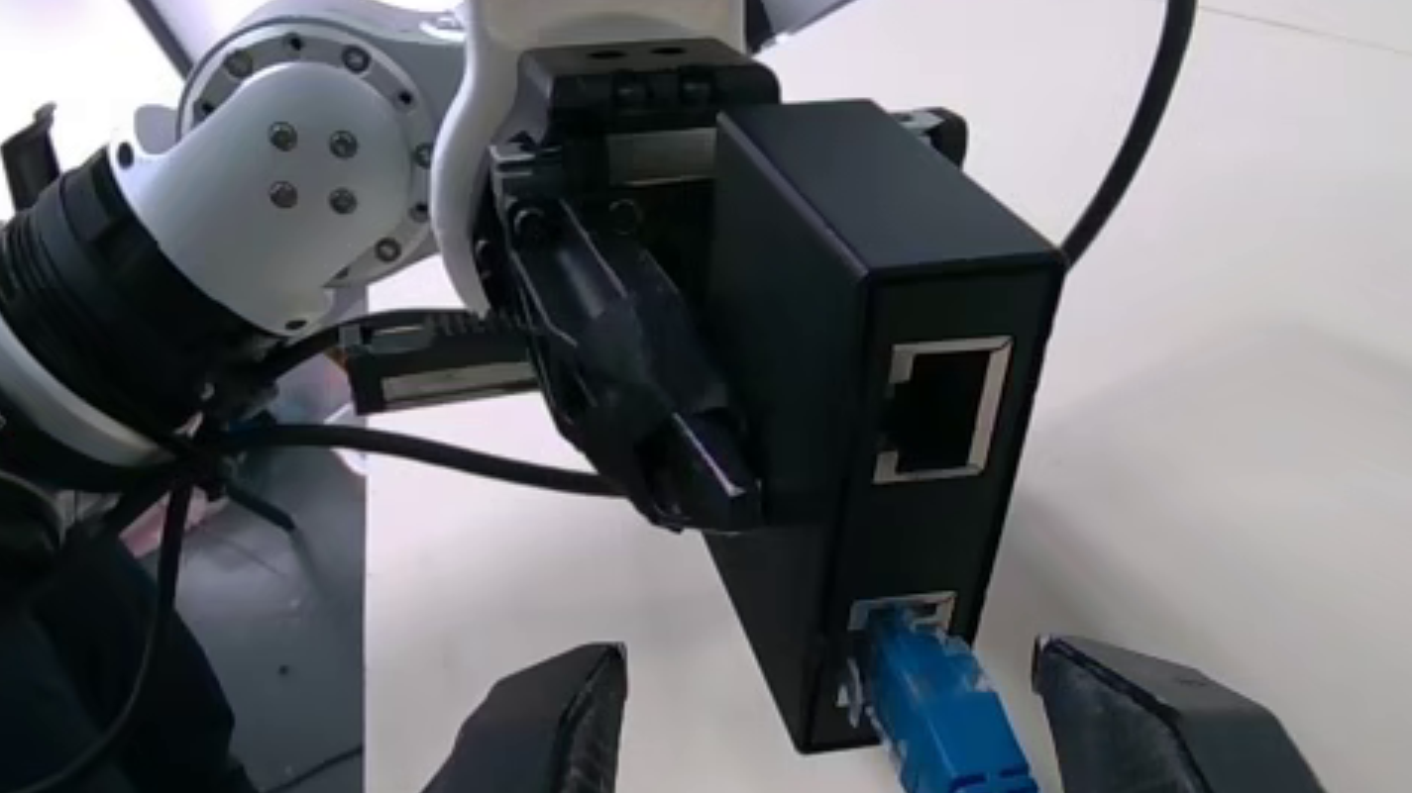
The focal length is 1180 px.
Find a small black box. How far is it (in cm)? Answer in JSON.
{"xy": [884, 304], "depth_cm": 10.7}
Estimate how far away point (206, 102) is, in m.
0.233
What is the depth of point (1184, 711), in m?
0.077
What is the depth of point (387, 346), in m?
0.203
